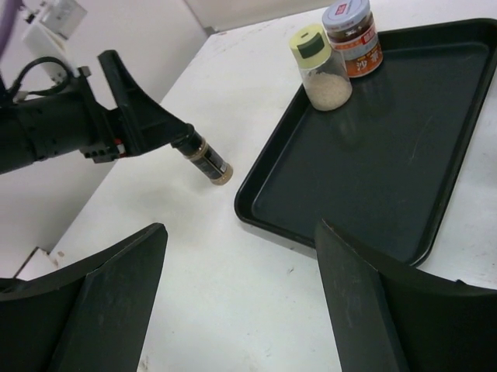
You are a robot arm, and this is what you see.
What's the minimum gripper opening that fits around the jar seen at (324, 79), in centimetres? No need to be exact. 6 centimetres or so.
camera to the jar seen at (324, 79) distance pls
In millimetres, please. Roughly 408 millimetres from the viewpoint.
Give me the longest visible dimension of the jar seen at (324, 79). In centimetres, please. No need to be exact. I'd say 11 centimetres.
